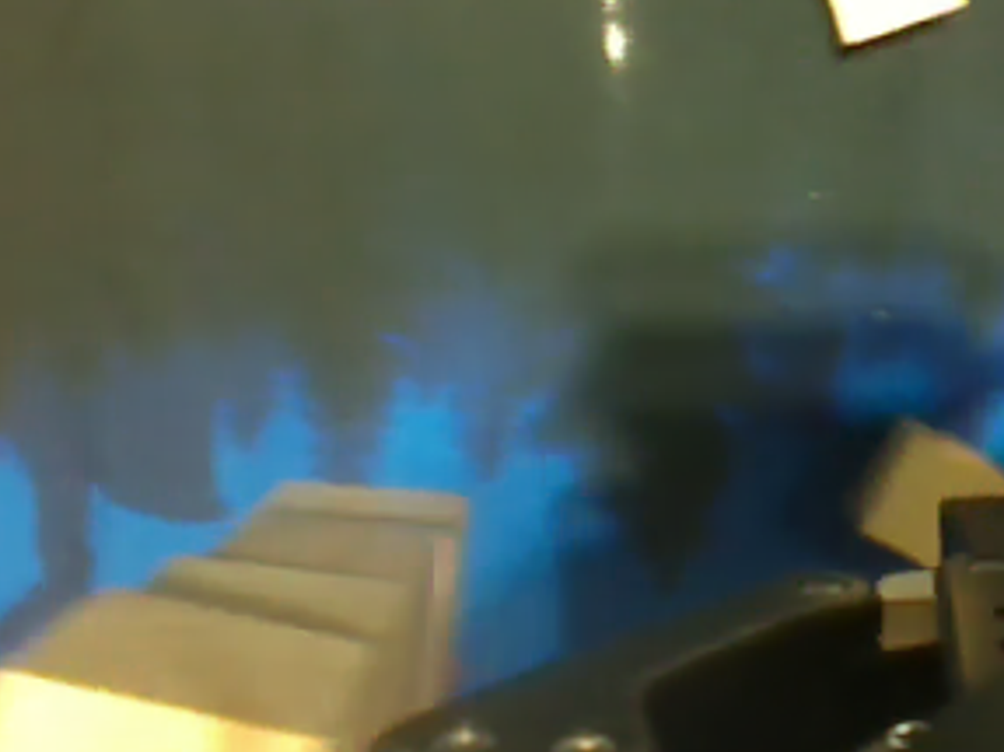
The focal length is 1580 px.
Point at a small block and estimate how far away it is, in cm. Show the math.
Position in the image: (928, 470)
Edge pixels: (896, 552), (968, 444)
Size in pixels = √((968 − 896)² + (552 − 444)²) = 130 px
True size ≈ 3.3 cm
Depth = focal length × true size / size in pixels = 1580 × 3.3 / 130 = 40.1 cm
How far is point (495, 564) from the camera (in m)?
0.43
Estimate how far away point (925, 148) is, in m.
0.43
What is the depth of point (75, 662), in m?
0.24
